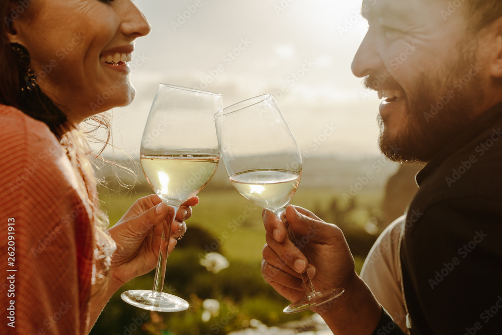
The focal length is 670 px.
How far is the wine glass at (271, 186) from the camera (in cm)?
69.3
